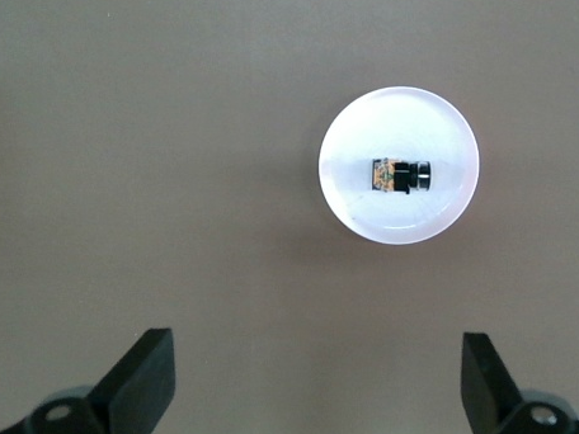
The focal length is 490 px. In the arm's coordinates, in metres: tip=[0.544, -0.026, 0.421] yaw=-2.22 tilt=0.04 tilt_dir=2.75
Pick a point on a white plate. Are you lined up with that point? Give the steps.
White plate: at (409, 124)
Where the gripper would land: (339, 163)
Error right in the image: about 0.082 m
Error up in the image: about 0.044 m
Image right, in the arm's axes = (cos(yaw), sin(yaw)) = (cos(-2.22), sin(-2.22)) = (-0.605, -0.797)
Image up, in the arm's axes = (-sin(yaw), cos(yaw)) = (0.797, -0.605)
Move = error right * image right + error up * image up = 0.082 * (-0.605, -0.797) + 0.044 * (0.797, -0.605) = (-0.015, -0.092) m
New position = tip + move = (0.544, -0.026) + (-0.015, -0.092) = (0.529, -0.118) m
Length of the move = sqrt((-0.015)^2 + (-0.092)^2) = 0.093 m
Lined up (within 0.02 m)? 0.093 >= 0.02, so no
